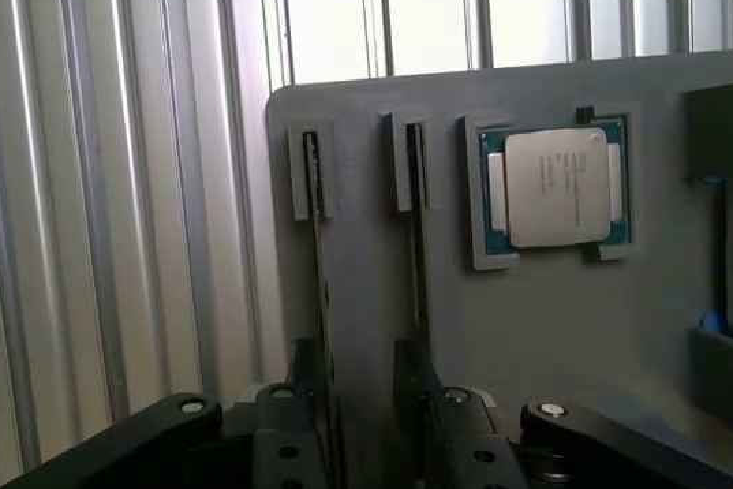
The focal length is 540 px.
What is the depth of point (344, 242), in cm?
21.1
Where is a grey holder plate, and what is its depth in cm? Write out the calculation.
Location: (556, 325)
Edge pixels: (282, 292), (710, 262)
Size in the image = sqrt((710 - 282)^2 + (292 - 262)^2) = 429 px
Real size: about 17.0 cm
Distance from the camera = focal length * real size / size in the image = 540 * 17.0 / 429 = 21.4 cm
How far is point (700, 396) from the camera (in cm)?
20.9
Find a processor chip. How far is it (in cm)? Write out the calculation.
Location: (560, 168)
Edge pixels: (557, 130), (562, 244)
Size in the image = sqrt((562 - 557)^2 + (244 - 130)^2) = 114 px
Real size: about 4.2 cm
Distance from the camera = focal length * real size / size in the image = 540 * 4.2 / 114 = 19.9 cm
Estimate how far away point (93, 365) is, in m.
0.23
